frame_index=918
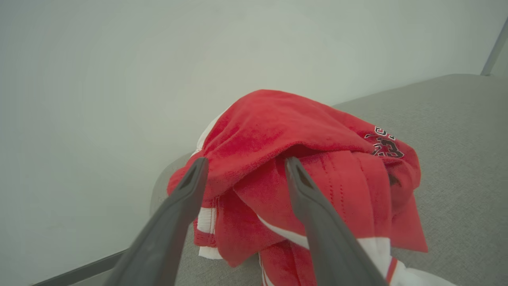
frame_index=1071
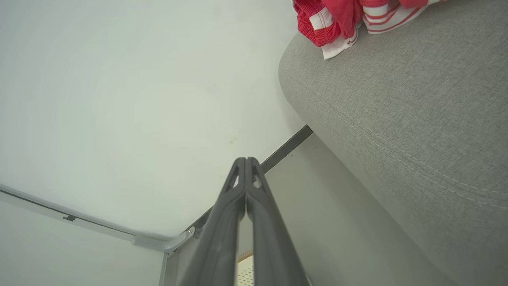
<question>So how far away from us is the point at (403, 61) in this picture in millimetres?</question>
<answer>Seen from the camera, the point at (403, 61) lies at a depth of 197 millimetres.</answer>
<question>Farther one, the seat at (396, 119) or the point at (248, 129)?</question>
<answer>In terms of distance to the camera, between the seat at (396, 119) and the point at (248, 129) the larger belongs to the point at (248, 129).</answer>
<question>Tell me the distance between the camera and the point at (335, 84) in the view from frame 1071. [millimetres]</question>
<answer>The camera depth at the point at (335, 84) in the view from frame 1071 is 272 millimetres.</answer>
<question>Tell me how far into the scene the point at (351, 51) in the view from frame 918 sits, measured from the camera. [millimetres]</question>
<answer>From where the picture was taken, the point at (351, 51) in the view from frame 918 is about 470 millimetres away.</answer>
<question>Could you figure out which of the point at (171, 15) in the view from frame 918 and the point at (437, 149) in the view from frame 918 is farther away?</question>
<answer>In terms of distance to the camera, between the point at (171, 15) in the view from frame 918 and the point at (437, 149) in the view from frame 918 the larger belongs to the point at (171, 15) in the view from frame 918.</answer>
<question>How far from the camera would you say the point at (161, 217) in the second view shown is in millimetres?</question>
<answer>The point at (161, 217) in the second view shown lies at roughly 870 millimetres from the camera.</answer>
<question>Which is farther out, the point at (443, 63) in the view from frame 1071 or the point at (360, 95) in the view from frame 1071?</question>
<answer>Measured from the camera, the farther of the point at (443, 63) in the view from frame 1071 and the point at (360, 95) in the view from frame 1071 is the point at (360, 95) in the view from frame 1071.</answer>
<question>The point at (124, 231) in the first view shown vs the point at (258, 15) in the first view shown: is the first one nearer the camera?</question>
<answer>No</answer>
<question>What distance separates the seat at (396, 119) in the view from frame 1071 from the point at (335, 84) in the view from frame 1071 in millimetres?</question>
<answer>Going straight from the seat at (396, 119) in the view from frame 1071 to the point at (335, 84) in the view from frame 1071 covers 108 millimetres.</answer>
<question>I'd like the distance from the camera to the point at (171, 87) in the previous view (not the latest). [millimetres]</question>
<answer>The point at (171, 87) in the previous view (not the latest) appears at a camera distance of 376 millimetres.</answer>
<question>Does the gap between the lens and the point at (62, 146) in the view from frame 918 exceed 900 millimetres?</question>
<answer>No</answer>
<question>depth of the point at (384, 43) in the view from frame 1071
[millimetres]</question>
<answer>The picture puts the point at (384, 43) in the view from frame 1071 at a depth of 224 millimetres.</answer>
